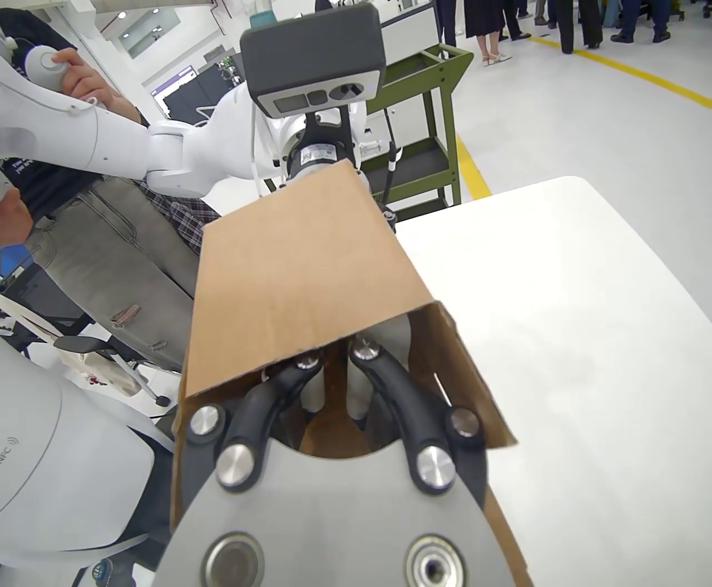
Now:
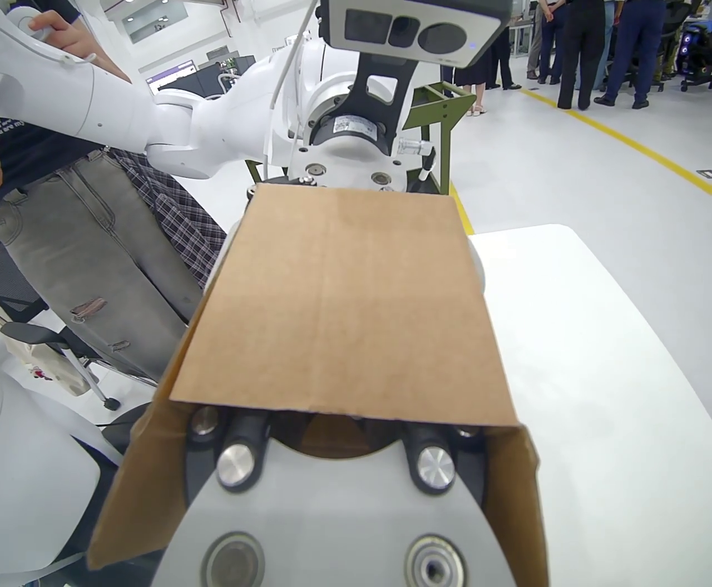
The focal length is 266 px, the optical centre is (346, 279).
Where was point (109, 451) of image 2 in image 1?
[163, 439]
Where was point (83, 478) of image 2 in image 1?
[139, 463]
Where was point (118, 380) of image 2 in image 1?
[165, 379]
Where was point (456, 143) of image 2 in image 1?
[465, 104]
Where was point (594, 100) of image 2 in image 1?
[610, 38]
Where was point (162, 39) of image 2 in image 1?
[159, 49]
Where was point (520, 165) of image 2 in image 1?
[536, 120]
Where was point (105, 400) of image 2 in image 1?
[156, 398]
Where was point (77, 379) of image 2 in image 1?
[128, 381]
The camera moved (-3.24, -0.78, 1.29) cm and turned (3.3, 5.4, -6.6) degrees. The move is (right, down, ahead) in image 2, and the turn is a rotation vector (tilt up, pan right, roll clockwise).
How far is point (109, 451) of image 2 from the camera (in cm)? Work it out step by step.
In image 1: (163, 439)
Lens distortion: too large to triangulate
Estimated depth ≈ 47.5 cm
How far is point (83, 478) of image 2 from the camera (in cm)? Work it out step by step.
In image 1: (139, 463)
Lens distortion: too large to triangulate
Estimated depth ≈ 32.6 cm
